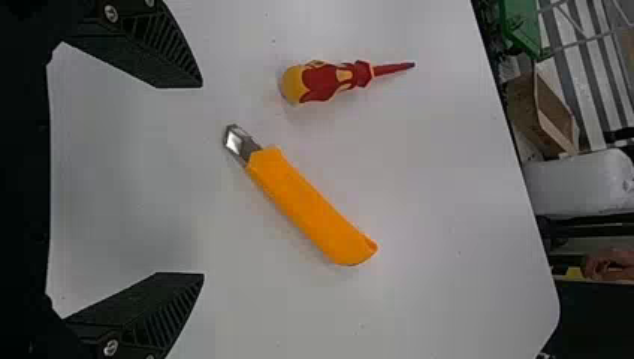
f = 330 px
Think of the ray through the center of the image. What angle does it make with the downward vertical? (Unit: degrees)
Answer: 37°
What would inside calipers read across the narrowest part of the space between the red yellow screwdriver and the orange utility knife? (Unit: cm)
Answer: 3.7 centimeters
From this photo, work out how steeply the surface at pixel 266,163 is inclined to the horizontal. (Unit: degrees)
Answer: 17°
